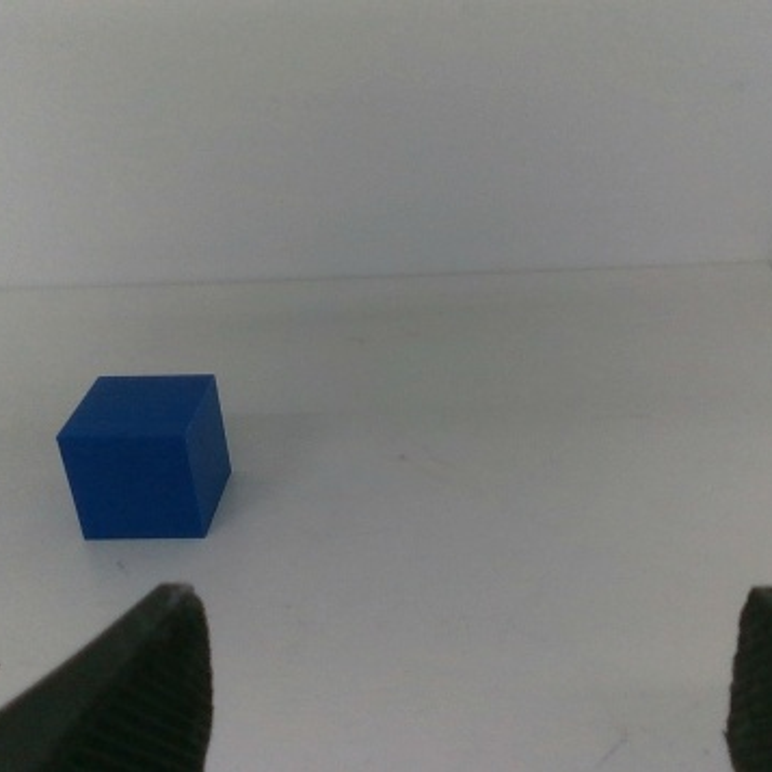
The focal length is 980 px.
Relative to the gripper, how far over to the left or right is the blue cube? I need it in millimetres.
Answer:
Left: 119 millimeters
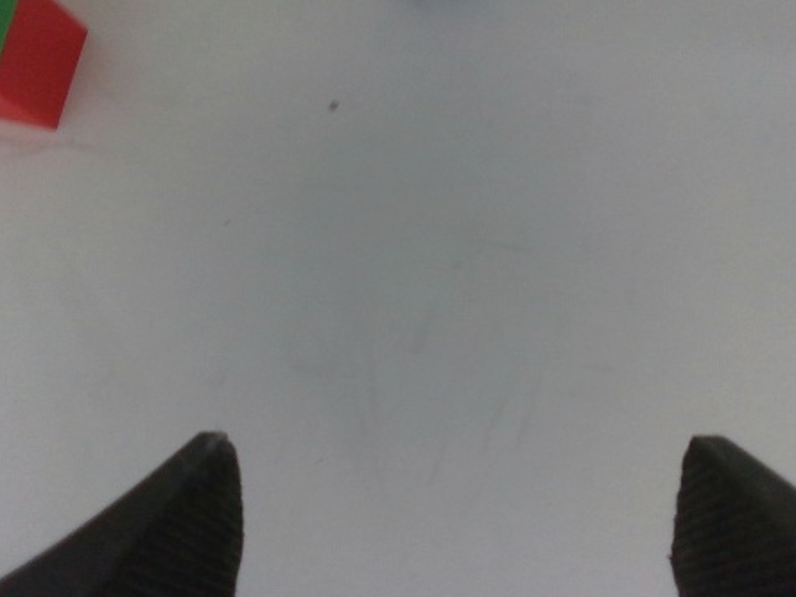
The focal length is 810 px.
Relative to the gripper, how far over to the left or right is the red cube? I need it in millimetres.
Answer:
Left: 172 millimeters
